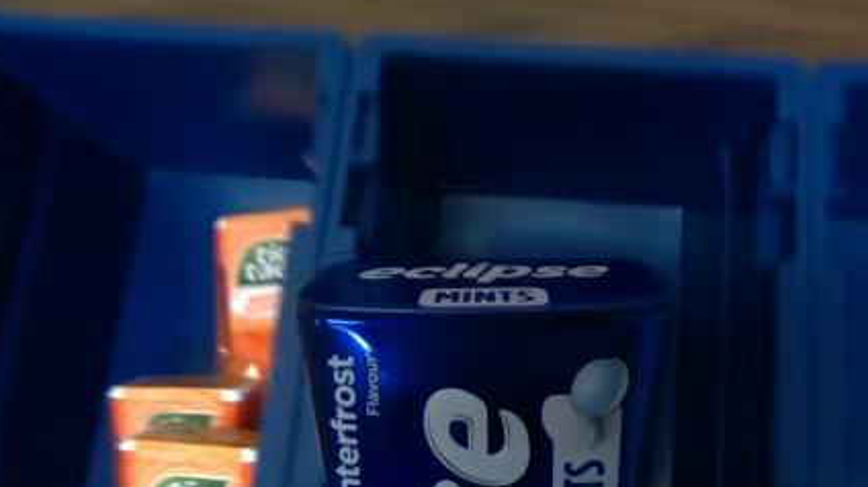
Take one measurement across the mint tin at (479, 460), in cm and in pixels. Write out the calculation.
Physical size ≈ 3.1 cm
Endpoints: (323, 462), (643, 459)
Size in pixels = √((643 - 323)² + (462 - 459)²) = 320 px
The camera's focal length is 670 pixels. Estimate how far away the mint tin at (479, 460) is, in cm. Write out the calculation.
Distance = focal length · physical size / size in pixels = 670 · 3.1 / 320 = 6.5 cm
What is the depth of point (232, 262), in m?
0.203
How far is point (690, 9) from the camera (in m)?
0.238
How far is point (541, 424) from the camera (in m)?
0.062
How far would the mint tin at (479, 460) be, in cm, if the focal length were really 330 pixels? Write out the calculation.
Distance = focal length · physical size / size in pixels = 330 · 3.1 / 320 = 3.2 cm
